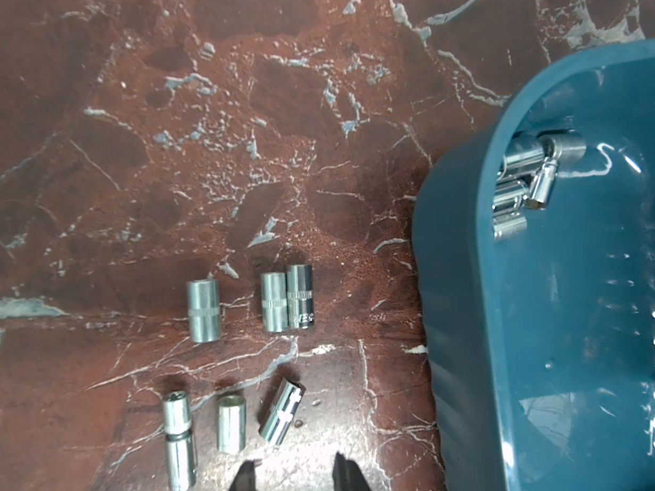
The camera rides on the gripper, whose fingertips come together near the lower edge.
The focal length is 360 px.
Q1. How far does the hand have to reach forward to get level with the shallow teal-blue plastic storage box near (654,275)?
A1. About 0.112 metres.

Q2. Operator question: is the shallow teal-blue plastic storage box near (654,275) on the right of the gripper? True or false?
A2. True.

